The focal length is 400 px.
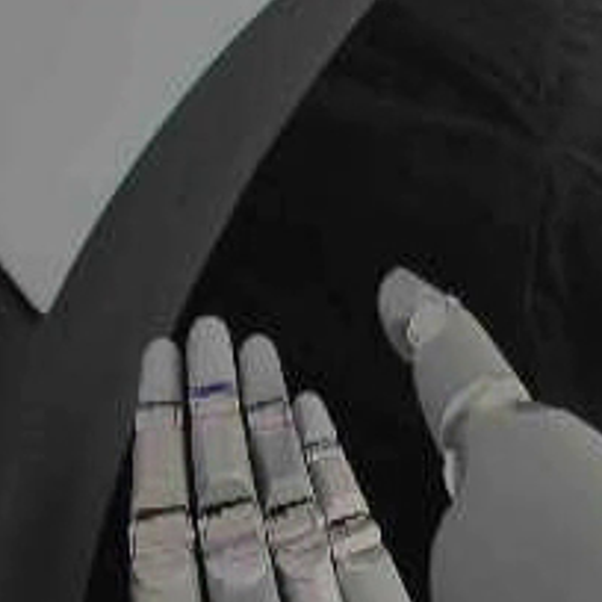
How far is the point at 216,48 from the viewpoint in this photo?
20.6 centimetres

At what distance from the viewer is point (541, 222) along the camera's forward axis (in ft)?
2.514

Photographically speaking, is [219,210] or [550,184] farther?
[550,184]

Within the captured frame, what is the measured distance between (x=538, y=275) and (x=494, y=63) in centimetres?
57.2

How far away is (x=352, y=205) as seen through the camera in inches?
28.85

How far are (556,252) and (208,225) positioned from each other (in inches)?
29.53

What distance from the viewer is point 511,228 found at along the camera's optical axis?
0.749 m

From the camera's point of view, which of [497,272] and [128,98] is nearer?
[128,98]

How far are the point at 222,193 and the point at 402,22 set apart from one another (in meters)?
0.949

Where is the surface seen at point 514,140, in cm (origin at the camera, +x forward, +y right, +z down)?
(86.1, 48.5, -33.9)

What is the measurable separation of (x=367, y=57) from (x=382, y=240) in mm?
442

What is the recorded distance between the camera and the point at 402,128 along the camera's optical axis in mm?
827

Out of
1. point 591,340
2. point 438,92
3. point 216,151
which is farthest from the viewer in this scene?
point 438,92

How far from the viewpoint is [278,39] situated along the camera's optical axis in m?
0.270

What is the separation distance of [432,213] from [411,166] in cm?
9.9

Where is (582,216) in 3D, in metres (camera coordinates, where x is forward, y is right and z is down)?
(0.791, 0.643, -0.199)

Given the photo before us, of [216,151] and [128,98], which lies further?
[216,151]

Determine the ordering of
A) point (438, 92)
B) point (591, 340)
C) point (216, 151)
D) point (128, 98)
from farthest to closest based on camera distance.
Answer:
point (438, 92)
point (591, 340)
point (216, 151)
point (128, 98)

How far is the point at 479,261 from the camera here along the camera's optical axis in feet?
2.322

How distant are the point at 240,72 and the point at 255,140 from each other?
68 millimetres

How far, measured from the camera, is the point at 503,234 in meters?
0.739

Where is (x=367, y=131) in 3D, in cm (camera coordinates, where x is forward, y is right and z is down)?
(81.4, 12.2, -28.4)

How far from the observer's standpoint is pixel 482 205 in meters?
0.765
